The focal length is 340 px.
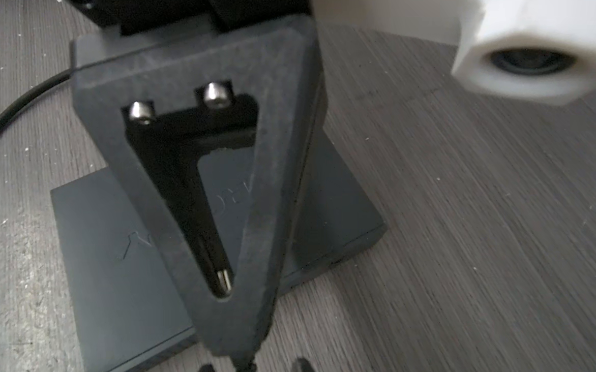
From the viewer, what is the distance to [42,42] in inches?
10.29

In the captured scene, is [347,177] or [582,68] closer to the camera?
[582,68]

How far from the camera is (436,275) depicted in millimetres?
205

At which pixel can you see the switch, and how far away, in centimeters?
(116, 293), 16.0 centimeters

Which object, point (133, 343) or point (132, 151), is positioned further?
point (133, 343)

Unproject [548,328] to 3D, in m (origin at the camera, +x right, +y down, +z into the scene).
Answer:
(0.130, 0.070, 0.198)

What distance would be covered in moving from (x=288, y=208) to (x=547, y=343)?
0.184m

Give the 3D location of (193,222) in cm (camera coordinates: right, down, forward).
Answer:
(-3.2, 1.0, 10.0)

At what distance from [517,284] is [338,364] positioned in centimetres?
11.0

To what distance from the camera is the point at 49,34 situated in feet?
0.871

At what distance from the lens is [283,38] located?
0.076 metres

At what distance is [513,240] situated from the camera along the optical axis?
0.219 metres

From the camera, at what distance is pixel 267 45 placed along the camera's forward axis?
0.077 meters

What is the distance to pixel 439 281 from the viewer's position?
203 millimetres

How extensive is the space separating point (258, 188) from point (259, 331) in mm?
35

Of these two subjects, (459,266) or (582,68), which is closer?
(582,68)

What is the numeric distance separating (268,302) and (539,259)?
19.1 cm

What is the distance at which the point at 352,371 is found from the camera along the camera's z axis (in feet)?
0.587
